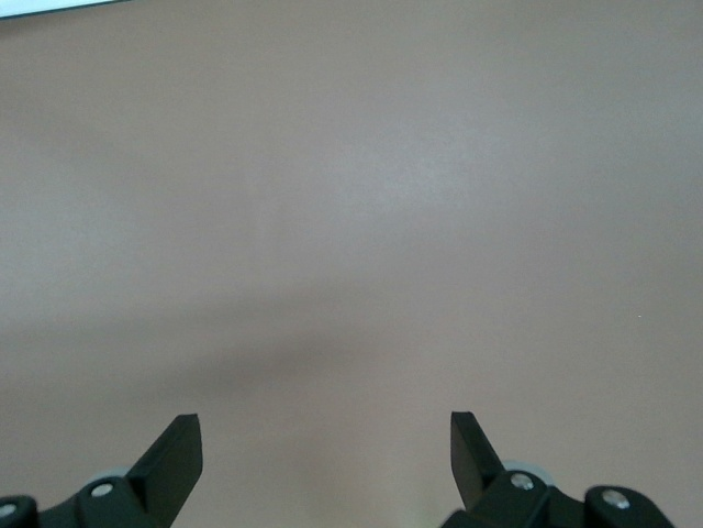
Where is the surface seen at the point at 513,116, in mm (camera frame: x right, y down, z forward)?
(235, -221, 625)

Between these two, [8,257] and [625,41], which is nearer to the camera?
[625,41]

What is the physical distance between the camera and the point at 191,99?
24.71 inches

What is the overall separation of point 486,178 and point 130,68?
55.3cm

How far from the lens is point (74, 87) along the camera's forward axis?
0.627m

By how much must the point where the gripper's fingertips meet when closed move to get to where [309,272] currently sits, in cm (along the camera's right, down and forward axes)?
(-5.8, -5.0, 48.9)

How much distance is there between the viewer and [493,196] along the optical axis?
0.638 metres

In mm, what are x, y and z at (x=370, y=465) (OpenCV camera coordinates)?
(27, 323, 685)

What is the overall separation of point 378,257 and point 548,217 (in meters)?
0.264

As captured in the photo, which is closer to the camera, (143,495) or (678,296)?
(143,495)

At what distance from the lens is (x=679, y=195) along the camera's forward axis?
0.634 metres

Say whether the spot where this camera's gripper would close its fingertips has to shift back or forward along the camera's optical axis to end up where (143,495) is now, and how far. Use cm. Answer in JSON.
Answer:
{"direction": "back", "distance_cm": 4.9}

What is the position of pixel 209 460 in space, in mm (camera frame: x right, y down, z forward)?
(-236, 316, 686)

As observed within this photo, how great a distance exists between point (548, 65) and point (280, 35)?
15.52 inches

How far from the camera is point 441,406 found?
0.673 metres

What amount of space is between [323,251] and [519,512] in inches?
22.29

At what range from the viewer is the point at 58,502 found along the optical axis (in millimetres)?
694

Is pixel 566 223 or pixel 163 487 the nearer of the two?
pixel 163 487

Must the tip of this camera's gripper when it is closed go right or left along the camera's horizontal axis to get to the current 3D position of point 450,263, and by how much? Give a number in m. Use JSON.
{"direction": "right", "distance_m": 0.158}

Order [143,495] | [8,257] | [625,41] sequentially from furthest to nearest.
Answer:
1. [8,257]
2. [625,41]
3. [143,495]

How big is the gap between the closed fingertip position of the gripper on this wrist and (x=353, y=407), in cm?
53.7

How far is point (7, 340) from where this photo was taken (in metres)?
0.668

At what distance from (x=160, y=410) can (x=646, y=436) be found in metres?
0.780

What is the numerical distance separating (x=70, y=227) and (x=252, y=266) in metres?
0.287

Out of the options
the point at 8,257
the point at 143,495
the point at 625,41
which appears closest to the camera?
the point at 143,495

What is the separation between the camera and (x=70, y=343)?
66.8cm

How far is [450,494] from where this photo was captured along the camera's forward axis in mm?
688
